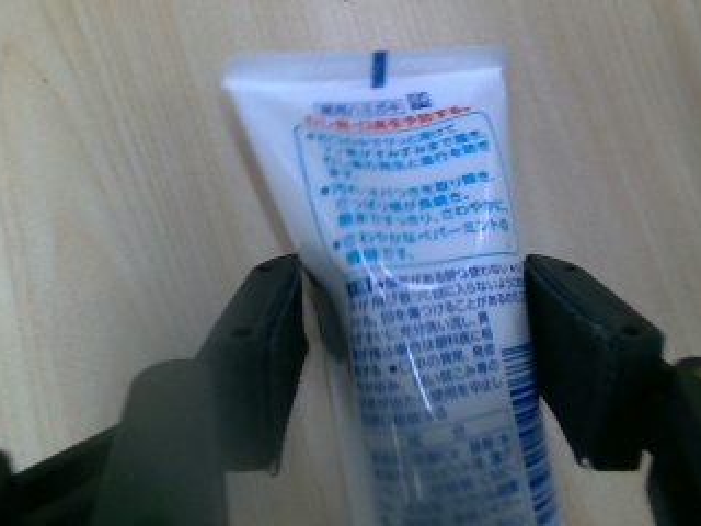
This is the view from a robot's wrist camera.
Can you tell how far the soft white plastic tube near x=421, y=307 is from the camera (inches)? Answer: 2.9 in
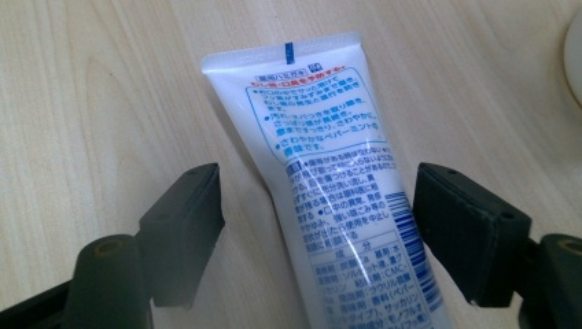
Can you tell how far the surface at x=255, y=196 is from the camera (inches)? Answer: 4.5 in
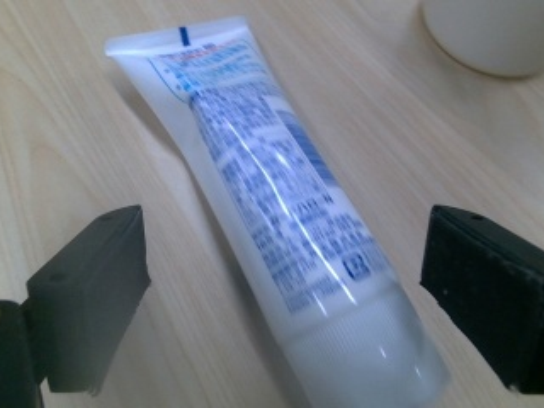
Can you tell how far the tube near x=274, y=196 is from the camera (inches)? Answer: 4.0 in
